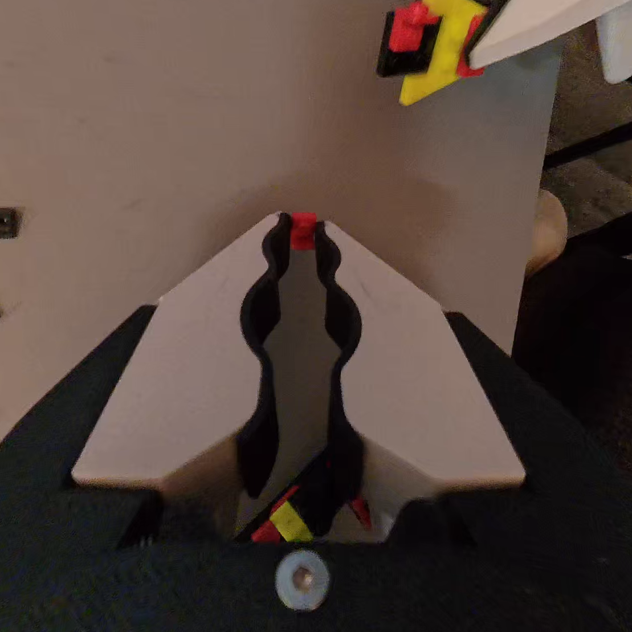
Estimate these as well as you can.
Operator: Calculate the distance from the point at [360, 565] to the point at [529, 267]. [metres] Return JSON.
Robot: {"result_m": 0.267}
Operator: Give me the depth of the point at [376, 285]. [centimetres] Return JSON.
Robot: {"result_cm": 10.3}
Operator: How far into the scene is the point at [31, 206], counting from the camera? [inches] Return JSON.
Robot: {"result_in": 5.4}
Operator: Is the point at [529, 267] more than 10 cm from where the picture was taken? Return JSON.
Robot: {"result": true}
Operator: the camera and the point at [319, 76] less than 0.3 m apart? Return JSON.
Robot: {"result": true}
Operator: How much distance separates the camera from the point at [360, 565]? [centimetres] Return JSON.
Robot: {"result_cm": 5.5}
